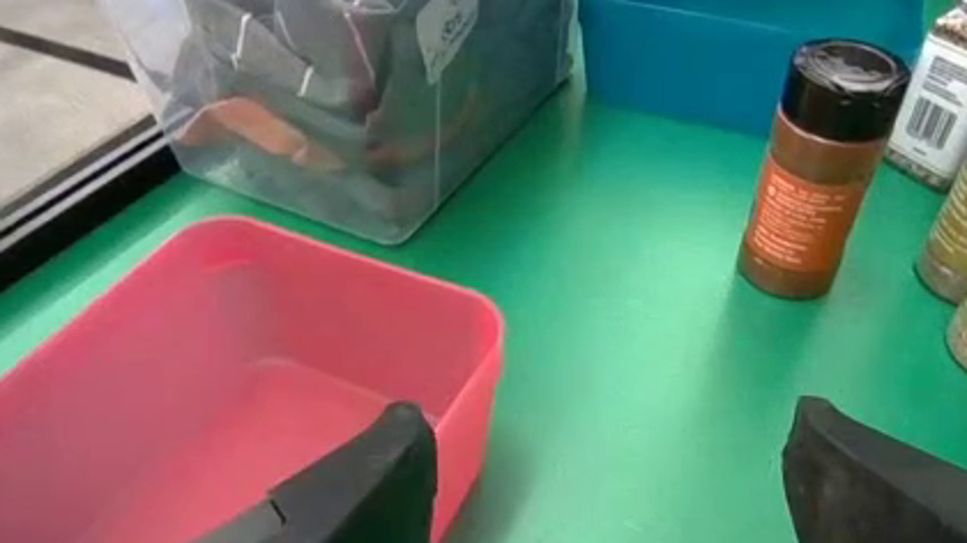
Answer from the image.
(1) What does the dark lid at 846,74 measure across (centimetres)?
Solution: 4.2 cm
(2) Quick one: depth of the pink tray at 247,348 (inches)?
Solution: 11.7 in
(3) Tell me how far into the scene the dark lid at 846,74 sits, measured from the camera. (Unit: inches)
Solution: 10.9 in
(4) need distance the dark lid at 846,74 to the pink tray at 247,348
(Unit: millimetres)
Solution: 254 mm
